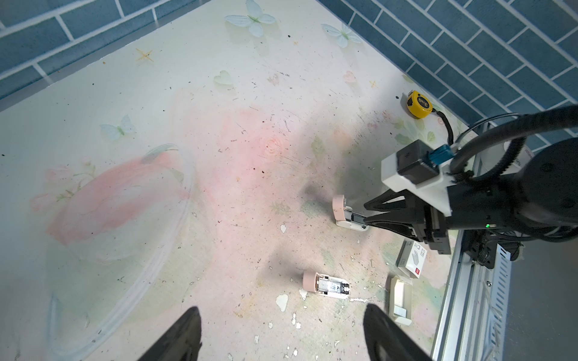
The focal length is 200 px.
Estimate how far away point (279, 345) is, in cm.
27.5
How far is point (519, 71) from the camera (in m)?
0.47
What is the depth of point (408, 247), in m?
0.37
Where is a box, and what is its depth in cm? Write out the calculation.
Location: (414, 252)
Endpoints: (401, 255), (424, 262)
Size in the image = √((424 - 401)² + (262 - 255)²) = 24 px
Physical size ≈ 4.0 cm
Depth = focal length × physical size / size in the image = 200 × 4.0 / 24 = 33.3 cm
